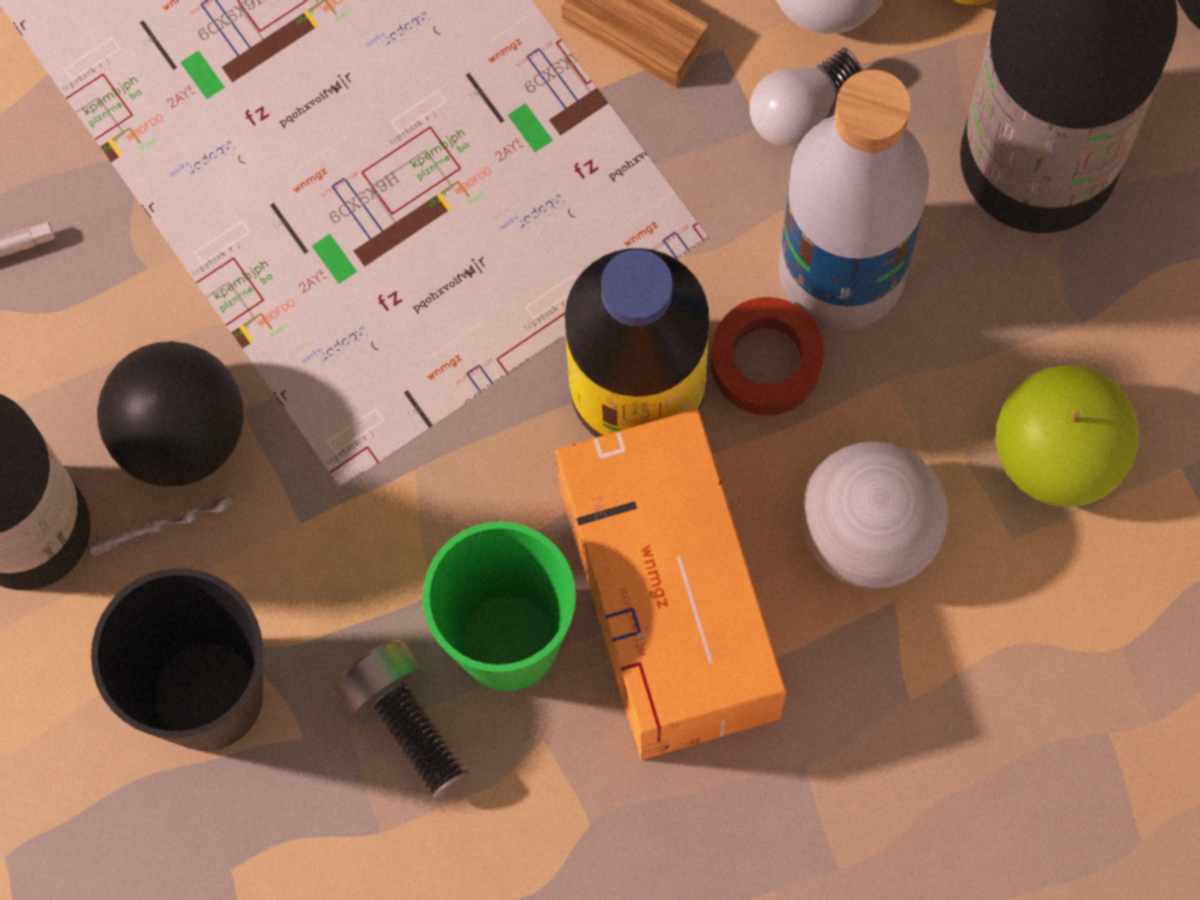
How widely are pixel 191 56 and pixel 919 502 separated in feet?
1.37

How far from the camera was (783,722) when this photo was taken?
1606 millimetres

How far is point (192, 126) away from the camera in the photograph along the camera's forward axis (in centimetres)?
167.8

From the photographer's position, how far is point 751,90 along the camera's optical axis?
5.508ft

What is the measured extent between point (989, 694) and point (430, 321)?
313mm

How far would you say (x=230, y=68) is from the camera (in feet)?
5.53

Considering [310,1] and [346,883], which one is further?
[310,1]

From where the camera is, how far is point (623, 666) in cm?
153.6

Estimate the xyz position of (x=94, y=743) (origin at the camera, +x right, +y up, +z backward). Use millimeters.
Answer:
(-231, -134, -1607)

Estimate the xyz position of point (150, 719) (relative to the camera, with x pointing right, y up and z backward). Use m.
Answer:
(-0.200, -0.120, -1.570)

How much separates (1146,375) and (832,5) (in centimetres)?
22.6

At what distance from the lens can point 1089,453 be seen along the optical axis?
62.05 inches

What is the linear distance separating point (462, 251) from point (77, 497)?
217mm

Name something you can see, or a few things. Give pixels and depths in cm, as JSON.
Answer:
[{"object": "bulb", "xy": [799, 98], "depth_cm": 163.9}, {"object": "bottle", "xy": [635, 340], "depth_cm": 150.3}]

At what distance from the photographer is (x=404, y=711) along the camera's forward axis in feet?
5.19

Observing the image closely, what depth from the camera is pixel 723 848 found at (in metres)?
1.59
